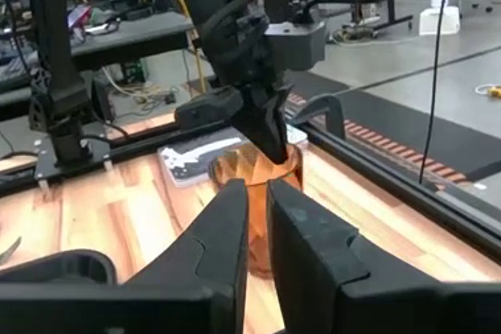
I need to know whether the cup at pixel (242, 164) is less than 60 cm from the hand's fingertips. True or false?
True
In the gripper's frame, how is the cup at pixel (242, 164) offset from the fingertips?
Right 1.4 cm / down 15.0 cm / forward 32.3 cm
